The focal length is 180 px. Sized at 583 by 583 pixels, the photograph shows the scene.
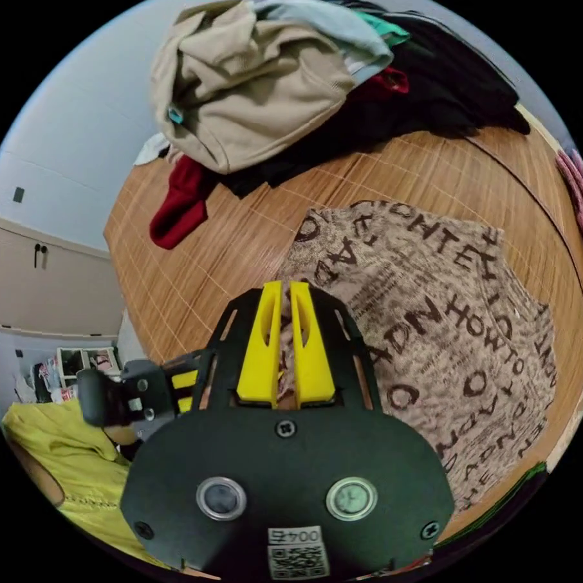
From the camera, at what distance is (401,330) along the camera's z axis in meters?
0.178

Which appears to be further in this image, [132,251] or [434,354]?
[132,251]

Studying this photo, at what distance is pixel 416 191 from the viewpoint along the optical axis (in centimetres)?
19.7

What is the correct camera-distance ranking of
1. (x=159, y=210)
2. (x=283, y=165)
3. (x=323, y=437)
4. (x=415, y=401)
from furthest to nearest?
(x=159, y=210) → (x=283, y=165) → (x=415, y=401) → (x=323, y=437)

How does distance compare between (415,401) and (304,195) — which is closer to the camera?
(415,401)

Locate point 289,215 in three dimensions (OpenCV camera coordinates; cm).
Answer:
(-0.2, -11.3, 25.5)

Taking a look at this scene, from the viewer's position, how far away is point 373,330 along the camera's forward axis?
0.189m

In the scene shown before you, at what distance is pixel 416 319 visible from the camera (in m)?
0.172

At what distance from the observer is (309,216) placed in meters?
0.237

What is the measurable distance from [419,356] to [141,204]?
0.772 meters

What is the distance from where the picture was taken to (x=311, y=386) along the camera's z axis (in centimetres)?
6.2

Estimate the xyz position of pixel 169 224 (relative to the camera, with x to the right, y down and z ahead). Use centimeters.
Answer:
(-25.9, -14.3, 31.5)

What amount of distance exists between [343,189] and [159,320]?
42.0 centimetres

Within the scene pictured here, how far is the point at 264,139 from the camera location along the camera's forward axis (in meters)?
0.213

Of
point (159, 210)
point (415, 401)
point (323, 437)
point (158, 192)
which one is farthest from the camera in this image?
point (158, 192)

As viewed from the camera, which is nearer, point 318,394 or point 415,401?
point 318,394

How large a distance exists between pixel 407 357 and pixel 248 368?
18.7 cm

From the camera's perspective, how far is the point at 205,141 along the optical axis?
0.210 m

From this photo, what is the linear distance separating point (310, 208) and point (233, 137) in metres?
0.174

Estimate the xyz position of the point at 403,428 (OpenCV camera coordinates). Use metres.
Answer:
(0.037, 0.044, 0.041)

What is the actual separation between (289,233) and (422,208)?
0.641 feet

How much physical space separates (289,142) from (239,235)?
0.534 feet

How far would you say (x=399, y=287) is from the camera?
18.5 cm
